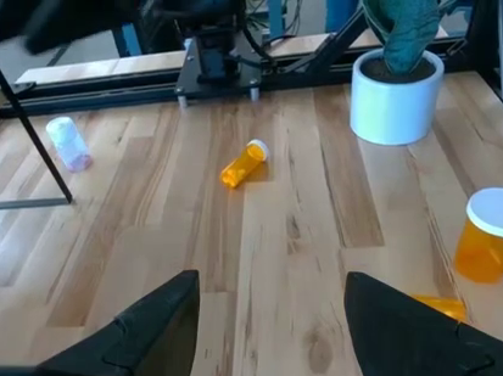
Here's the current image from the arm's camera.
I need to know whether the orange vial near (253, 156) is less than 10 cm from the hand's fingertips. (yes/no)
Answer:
no
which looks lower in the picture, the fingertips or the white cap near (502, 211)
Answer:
the fingertips
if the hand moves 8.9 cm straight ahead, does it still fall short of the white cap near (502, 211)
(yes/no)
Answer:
yes
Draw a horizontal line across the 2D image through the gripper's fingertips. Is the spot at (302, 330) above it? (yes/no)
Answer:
no
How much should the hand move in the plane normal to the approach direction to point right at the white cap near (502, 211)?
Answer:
7.0 in to the right / 1.4 in down
